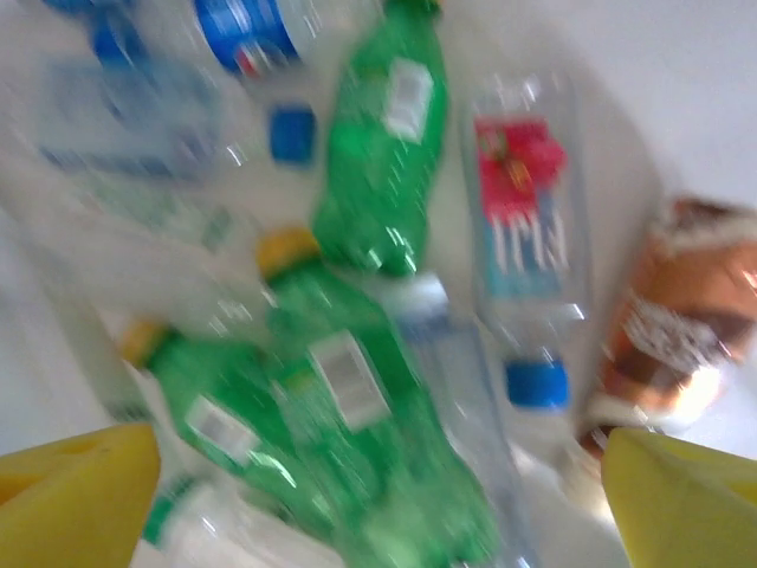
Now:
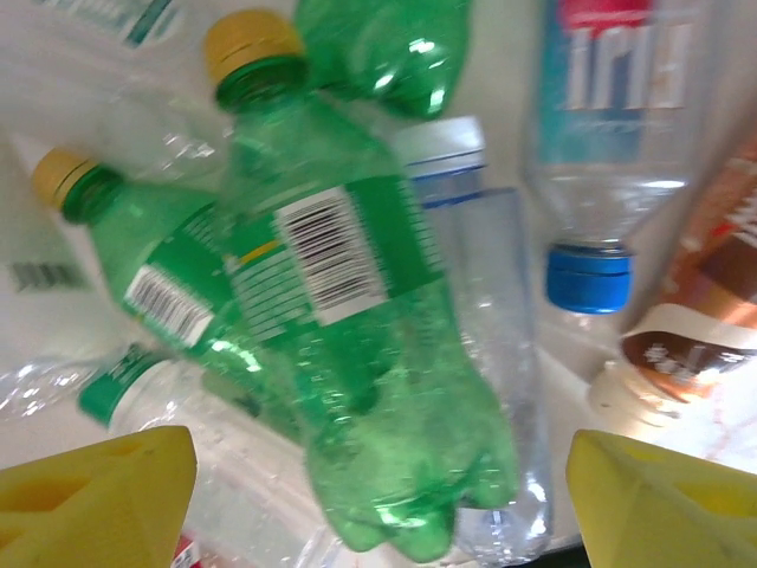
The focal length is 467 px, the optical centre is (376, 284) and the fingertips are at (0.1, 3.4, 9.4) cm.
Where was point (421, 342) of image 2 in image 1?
[417, 442]
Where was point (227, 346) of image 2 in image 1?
[266, 460]
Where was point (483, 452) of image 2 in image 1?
[468, 524]
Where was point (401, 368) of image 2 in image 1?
[404, 463]
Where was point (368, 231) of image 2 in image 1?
[371, 361]
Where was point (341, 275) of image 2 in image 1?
[355, 394]
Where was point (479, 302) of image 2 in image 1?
[457, 408]
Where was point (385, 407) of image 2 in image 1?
[394, 495]
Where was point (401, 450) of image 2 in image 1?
[410, 528]
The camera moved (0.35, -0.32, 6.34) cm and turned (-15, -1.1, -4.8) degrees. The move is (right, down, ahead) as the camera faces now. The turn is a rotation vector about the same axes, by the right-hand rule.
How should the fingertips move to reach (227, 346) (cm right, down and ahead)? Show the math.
In image 1: (266, 460)
Lens distortion: small
With the camera's turn undone = (266, 460) rotated by (15, 1.1, 4.8) degrees = (273, 321)
Parallax in x = 273 - 227 = 46 px
Pixels from centre = 273 - 376 = -103 px
Depth = (focal length * move right - pixels from centre * move ahead) / parallax = (467 * 0.35 - (-103) * 6.34) / 46 = (163.45 - (-653.02)) / 46 = 816.47 / 46 = 17.7 cm
Right of the camera = (x - centre x) * depth / focal length = (227 - 376) * 17.7 / 467 = -5.6 cm
Down from the camera = (y - centre y) * depth / focal length = (346 - 284) * 17.7 / 467 = 2.3 cm
From the fingertips = (right, down, depth) - fingertips = (-5.6, 2.3, 17.7) - (0.1, 3.4, 9.4) = (-5.7, -1.1, 8.3) cm
Between the fingers? no
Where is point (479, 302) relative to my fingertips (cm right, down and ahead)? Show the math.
In image 1: (457, 408)
Lens distortion: small
With the camera's turn undone = (457, 408) rotated by (15, 1.1, 4.8) degrees = (458, 290)
Parallax in x = 458 - 479 = -21 px
Pixels from centre = 458 - 376 = 82 px
Depth = (focal length * move right - pixels from centre * move ahead) / parallax = (467 * 0.35 - 82 * 6.34) / (-21) = (163.45 - 519.88) / (-21) = -356.43 / (-21) = 17.0 cm
Right of the camera = (x - centre x) * depth / focal length = (479 - 376) * 17.0 / 467 = 3.7 cm
Down from the camera = (y - centre y) * depth / focal length = (302 - 284) * 17.0 / 467 = 0.7 cm
From the fingertips = (right, down, depth) - fingertips = (3.7, 0.7, 17.0) - (0.1, 3.4, 9.4) = (3.6, -2.7, 7.6) cm
Between the fingers? no
